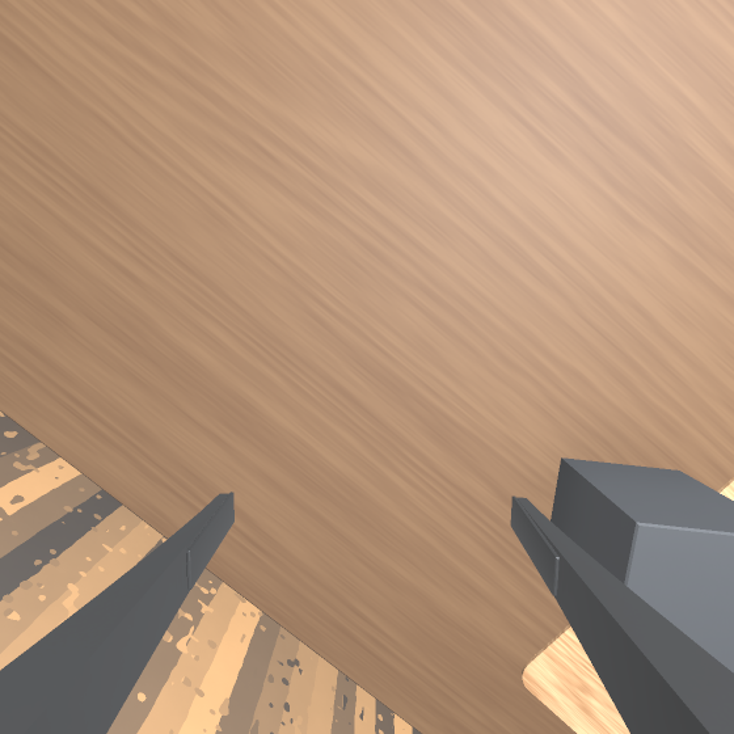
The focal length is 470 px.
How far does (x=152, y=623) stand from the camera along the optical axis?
10.6 cm

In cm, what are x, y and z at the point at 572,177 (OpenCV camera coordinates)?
(10.5, -9.7, 24.1)

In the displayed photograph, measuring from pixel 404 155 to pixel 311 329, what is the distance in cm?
10.2

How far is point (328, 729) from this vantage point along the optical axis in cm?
58.4

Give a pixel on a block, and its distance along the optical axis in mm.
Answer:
(657, 541), 183 mm

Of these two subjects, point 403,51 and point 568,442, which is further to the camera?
point 568,442

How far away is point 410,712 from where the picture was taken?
0.286 m

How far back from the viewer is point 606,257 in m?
0.246

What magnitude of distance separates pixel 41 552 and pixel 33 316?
15.15 inches

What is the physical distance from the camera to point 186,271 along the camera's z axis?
0.829 ft

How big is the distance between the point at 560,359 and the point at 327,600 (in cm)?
19.3

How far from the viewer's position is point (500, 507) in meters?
0.267

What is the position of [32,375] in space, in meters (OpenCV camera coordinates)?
(-0.188, 0.005, 0.263)

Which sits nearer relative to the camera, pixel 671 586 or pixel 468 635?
pixel 671 586

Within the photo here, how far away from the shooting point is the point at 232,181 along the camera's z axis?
0.806ft

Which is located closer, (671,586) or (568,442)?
(671,586)

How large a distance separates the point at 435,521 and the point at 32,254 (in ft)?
0.873

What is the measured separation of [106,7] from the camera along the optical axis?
23.5 cm
